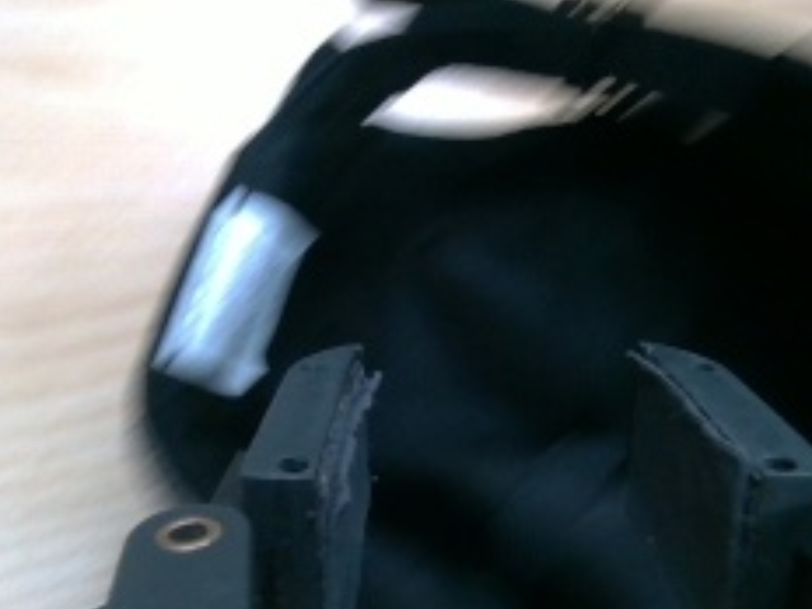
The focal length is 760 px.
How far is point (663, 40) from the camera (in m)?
0.160
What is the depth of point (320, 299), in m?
0.190
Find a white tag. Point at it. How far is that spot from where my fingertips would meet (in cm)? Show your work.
Where the fingertips would meet: at (489, 407), depth ≈ 11.2 cm
White tag: at (257, 236), depth ≈ 13.0 cm
Forward = object depth - fingertip depth = 13.0 - 11.2 = 1.8 cm
Right of the fingertips ≈ -3.8 cm
Down from the fingertips ≈ -2.8 cm
Distance = √(forward² + right² + down²) = √(1.8² + (-3.8)² + (-2.8)²) = 5.1 cm
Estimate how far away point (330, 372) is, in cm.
9.6
